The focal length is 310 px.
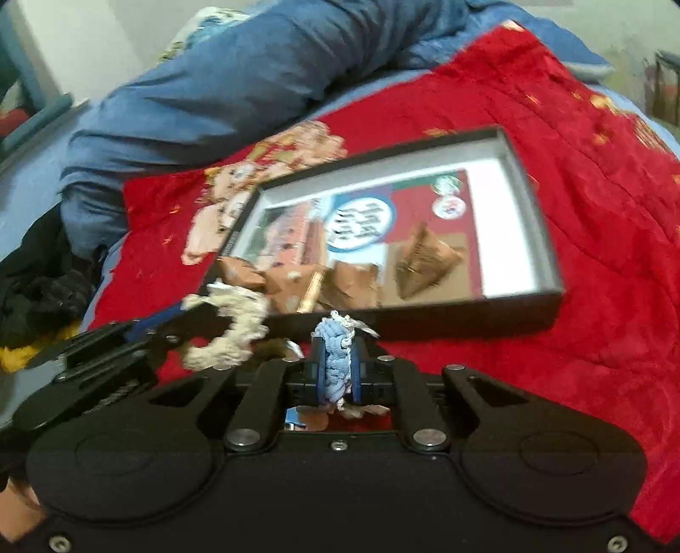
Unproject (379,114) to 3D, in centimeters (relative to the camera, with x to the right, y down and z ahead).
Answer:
(7.2, -26.7, 50.7)

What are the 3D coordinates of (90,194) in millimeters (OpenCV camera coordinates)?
(-608, -179, 589)

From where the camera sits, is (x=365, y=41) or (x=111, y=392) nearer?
(x=111, y=392)

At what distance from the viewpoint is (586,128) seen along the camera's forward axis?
28.2 centimetres

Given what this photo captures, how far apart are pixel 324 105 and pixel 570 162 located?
0.592 metres

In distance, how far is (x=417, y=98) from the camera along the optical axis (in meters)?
0.496

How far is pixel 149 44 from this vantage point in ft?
3.263

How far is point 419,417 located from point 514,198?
0.267 meters

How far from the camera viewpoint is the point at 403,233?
28.9 cm

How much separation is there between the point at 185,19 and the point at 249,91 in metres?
0.882

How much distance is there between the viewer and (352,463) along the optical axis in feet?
0.161

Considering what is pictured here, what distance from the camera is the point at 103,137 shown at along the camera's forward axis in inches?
21.88

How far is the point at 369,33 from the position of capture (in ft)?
1.897

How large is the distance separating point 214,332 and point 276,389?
0.139 m

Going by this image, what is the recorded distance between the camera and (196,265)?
419 millimetres

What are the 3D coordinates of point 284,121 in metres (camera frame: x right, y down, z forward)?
(-0.127, -0.346, 0.688)

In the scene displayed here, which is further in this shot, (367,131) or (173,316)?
(367,131)

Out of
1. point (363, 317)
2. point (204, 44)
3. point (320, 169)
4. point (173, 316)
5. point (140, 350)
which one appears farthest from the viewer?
point (204, 44)

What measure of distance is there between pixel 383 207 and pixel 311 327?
15.5 centimetres

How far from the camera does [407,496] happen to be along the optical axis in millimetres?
40

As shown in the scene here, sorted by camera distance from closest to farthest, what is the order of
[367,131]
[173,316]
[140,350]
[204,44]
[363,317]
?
[140,350] < [173,316] < [363,317] < [367,131] < [204,44]

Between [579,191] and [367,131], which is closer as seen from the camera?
[579,191]

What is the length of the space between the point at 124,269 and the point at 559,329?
654 millimetres
